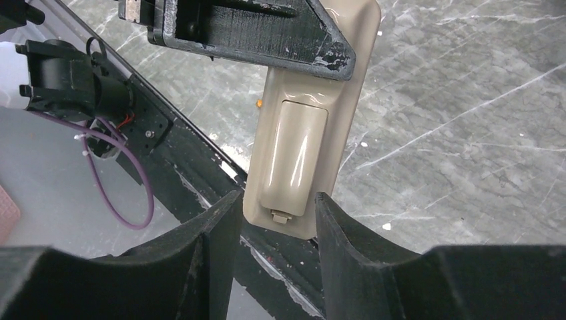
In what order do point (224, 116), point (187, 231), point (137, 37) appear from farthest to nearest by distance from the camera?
point (137, 37) → point (224, 116) → point (187, 231)

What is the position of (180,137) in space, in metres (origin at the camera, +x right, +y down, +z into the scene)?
(-0.165, -0.032, 0.442)

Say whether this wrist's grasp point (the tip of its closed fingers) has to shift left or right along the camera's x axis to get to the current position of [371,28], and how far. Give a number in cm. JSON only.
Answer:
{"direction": "right", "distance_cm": 4.4}

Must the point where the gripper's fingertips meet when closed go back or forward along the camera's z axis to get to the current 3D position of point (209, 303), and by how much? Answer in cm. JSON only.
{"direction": "back", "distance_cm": 6.2}

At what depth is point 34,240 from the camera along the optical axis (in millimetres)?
522

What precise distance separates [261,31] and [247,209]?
0.09 meters

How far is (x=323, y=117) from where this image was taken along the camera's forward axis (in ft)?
0.46

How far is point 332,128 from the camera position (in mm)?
146

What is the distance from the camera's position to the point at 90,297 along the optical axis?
0.04 m

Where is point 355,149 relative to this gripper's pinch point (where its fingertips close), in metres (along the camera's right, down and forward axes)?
(0.092, -0.031, 0.223)

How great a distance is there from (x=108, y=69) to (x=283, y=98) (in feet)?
1.48

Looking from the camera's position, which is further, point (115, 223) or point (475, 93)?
point (115, 223)

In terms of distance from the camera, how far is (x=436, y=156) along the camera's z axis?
0.34 m

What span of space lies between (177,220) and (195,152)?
10.7cm

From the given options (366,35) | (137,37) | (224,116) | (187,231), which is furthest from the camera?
(137,37)

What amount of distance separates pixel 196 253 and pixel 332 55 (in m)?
0.10

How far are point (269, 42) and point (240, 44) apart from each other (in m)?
0.01

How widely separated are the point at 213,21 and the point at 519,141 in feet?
1.16

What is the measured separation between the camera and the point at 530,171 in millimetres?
319

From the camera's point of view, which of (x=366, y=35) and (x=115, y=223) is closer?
(x=366, y=35)

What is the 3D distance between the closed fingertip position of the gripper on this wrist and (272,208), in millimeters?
8

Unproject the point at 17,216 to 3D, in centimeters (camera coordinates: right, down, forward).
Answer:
(-50.4, 10.7, 53.3)

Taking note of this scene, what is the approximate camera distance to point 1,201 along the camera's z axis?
1.754 feet

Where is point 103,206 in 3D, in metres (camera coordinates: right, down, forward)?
(-0.307, 0.079, 0.478)

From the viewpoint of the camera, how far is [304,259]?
1.267 ft

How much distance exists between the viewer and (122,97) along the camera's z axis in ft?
1.42

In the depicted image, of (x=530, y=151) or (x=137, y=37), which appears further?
(x=137, y=37)
